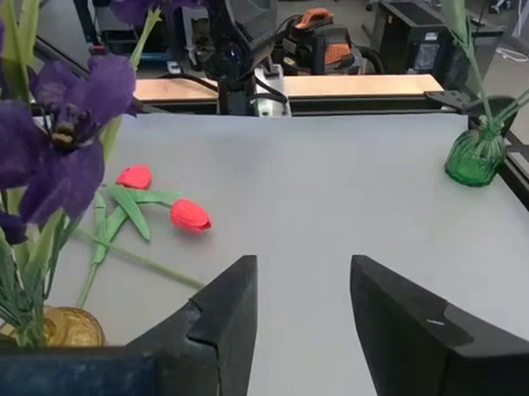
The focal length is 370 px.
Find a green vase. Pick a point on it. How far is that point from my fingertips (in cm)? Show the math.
Where the fingertips would meet: at (307, 269), depth: about 10.9 cm
Green vase: at (476, 158), depth: about 46.9 cm
Ahead = object depth - fingertip depth = 46.9 - 10.9 = 36.0 cm
Right of the fingertips: about 25.3 cm
Down from the fingertips: about -8.1 cm
Total distance = sqrt(ahead^2 + right^2 + down^2) = sqrt(36.0^2 + 25.3^2 + (-8.1)^2) = 44.7 cm
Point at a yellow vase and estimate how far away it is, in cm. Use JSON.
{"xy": [73, 330], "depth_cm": 24.8}
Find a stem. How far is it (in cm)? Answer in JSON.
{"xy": [139, 260], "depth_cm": 38.9}
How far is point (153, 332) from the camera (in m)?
0.063
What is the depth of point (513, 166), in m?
0.494
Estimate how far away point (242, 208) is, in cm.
44.3
